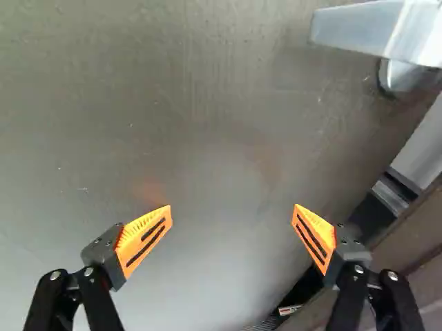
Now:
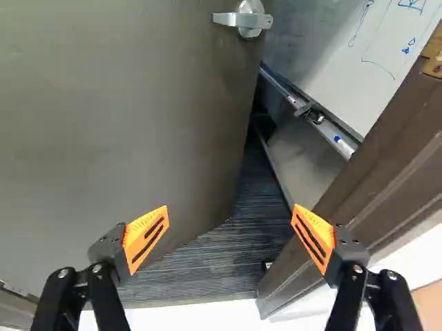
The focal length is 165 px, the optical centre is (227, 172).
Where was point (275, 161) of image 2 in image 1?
hidden
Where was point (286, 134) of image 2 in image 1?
hidden
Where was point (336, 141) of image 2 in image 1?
hidden
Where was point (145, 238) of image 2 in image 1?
on the gripper
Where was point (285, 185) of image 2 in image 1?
hidden
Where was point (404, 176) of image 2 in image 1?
out of view
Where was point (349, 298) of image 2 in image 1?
on the gripper
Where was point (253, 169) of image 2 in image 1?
hidden
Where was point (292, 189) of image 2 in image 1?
hidden
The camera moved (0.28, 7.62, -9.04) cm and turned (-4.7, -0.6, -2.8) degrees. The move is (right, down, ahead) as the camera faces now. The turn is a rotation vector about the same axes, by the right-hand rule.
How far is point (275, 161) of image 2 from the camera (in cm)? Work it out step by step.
In image 1: hidden, so can't triangulate
Estimated depth: about 158.1 cm
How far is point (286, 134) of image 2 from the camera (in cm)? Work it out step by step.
In image 1: hidden, so can't triangulate
Estimated depth: about 140.8 cm
